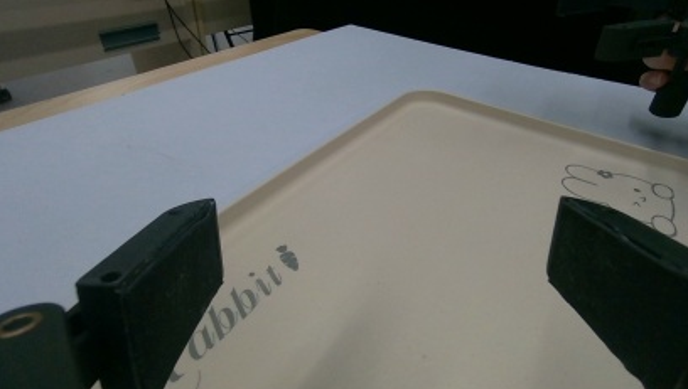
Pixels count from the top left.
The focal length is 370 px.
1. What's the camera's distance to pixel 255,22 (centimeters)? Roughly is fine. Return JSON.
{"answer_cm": 139}
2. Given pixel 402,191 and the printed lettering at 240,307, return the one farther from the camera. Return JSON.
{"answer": "pixel 402,191"}
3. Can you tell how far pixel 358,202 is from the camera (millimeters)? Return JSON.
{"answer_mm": 243}
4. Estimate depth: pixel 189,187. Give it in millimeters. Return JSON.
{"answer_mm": 251}
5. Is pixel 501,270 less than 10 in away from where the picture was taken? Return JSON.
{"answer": true}
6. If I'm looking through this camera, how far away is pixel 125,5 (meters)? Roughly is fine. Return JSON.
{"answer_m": 1.21}
